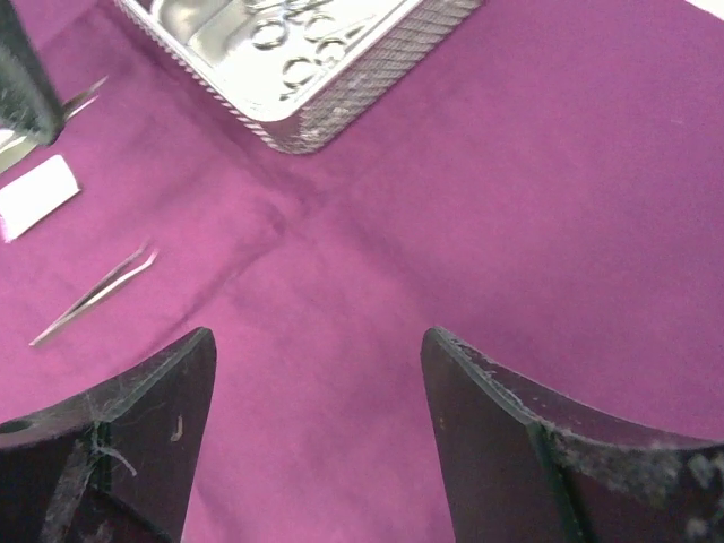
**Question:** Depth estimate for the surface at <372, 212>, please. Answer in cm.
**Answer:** around 34.1 cm

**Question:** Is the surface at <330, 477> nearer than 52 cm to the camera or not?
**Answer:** yes

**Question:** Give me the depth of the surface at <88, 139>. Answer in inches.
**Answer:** around 15.5 in

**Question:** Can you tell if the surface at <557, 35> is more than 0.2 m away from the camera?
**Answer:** yes

